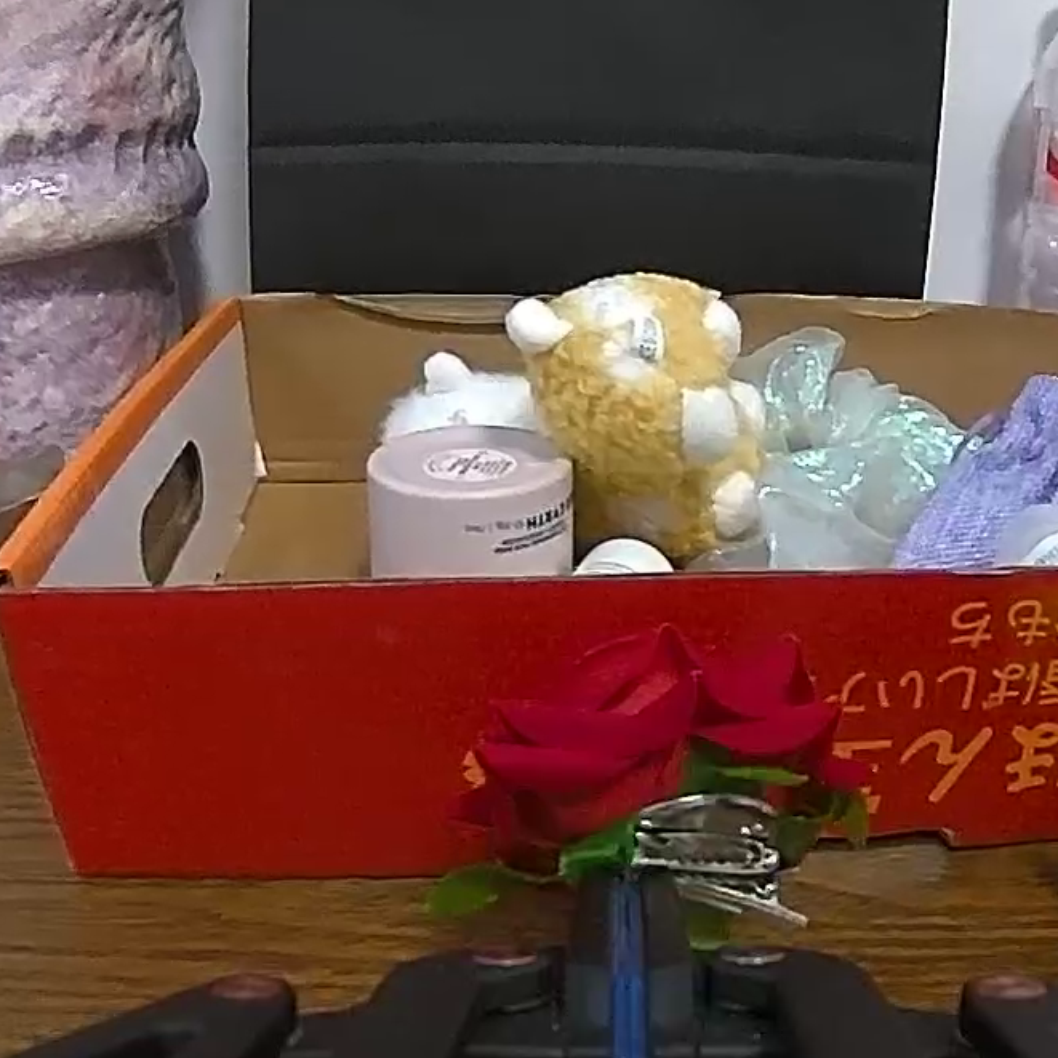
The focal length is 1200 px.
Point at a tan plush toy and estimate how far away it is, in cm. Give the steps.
Location: (625, 357)
Endpoints: (559, 446), (740, 381)
Size in pixels = √((740 − 559)² + (446 − 381)²) = 192 px
True size ≈ 5.0 cm
Distance from the camera = focal length × true size ÷ size in pixels = 1200 × 5.0 ÷ 192 = 31.2 cm
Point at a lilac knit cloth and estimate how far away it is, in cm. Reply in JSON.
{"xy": [1025, 460], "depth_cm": 35.9}
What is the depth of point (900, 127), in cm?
40.9
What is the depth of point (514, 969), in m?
0.104
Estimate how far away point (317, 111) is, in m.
0.391
